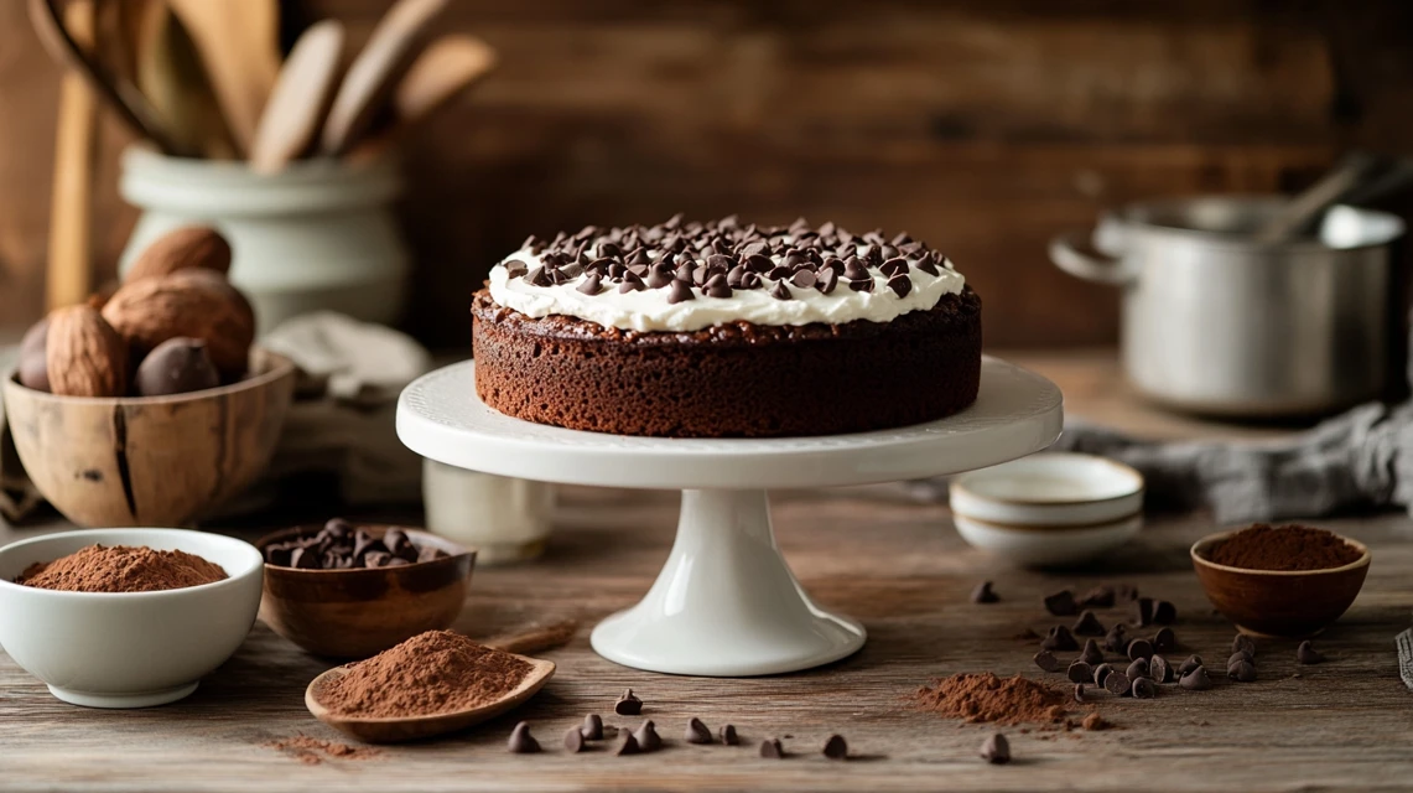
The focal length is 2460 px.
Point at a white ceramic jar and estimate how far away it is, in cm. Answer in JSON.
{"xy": [282, 228], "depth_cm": 145.1}
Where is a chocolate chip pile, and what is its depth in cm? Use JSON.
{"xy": [727, 258], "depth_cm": 106.0}
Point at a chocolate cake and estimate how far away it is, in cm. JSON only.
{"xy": [727, 331], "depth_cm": 102.1}
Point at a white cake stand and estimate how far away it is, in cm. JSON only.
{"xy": [725, 511], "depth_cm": 110.9}
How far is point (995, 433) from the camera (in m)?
1.03
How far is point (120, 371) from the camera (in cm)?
117.4
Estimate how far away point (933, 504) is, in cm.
136.6
